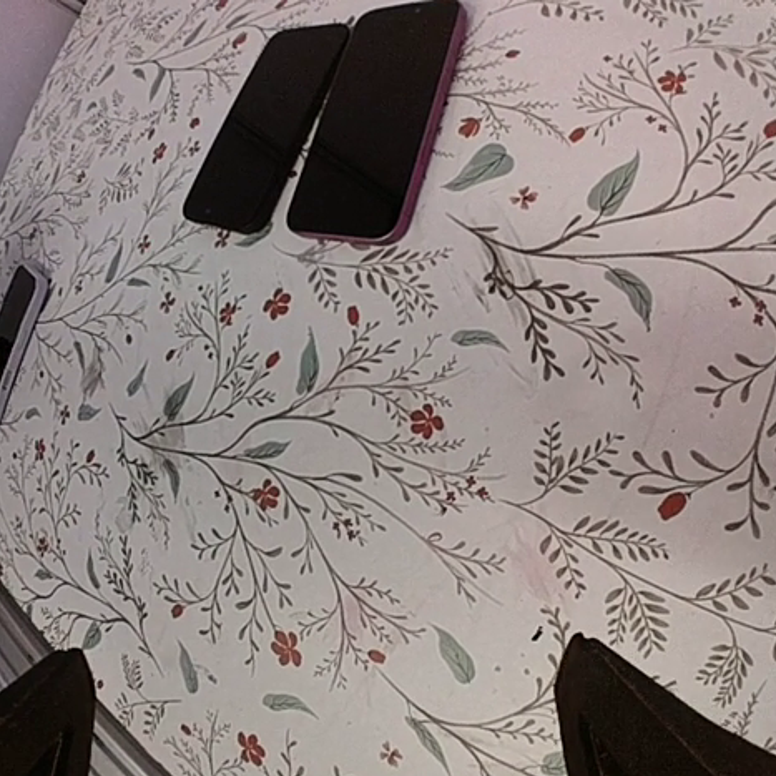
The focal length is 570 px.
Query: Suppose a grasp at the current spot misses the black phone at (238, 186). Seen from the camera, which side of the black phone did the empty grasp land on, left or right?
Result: right
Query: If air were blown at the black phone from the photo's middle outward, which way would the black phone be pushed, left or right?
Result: left
